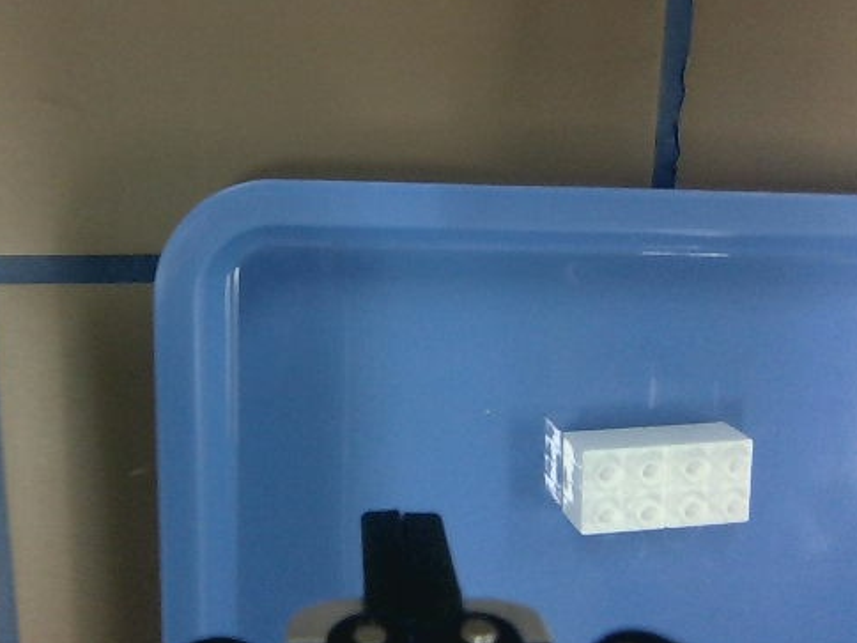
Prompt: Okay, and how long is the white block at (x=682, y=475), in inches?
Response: Roughly 3 in.

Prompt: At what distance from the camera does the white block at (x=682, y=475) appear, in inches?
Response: Roughly 12 in.

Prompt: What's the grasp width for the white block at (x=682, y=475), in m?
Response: Roughly 0.04 m.

